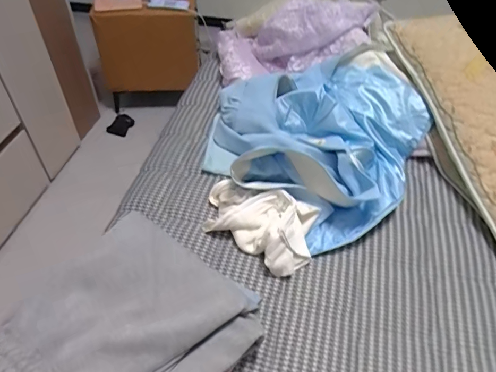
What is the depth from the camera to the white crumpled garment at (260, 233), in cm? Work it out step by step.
Edges: (208, 198), (307, 247)
Real size parallel to the image plane ~ 20.0 cm
Apparent size = sqrt((307 - 208)**2 + (247 - 198)**2) = 110 px
Focal length ~ 390 px
Distance = focal length * real size / apparent size = 390 * 20.0 / 110 = 70.9 cm
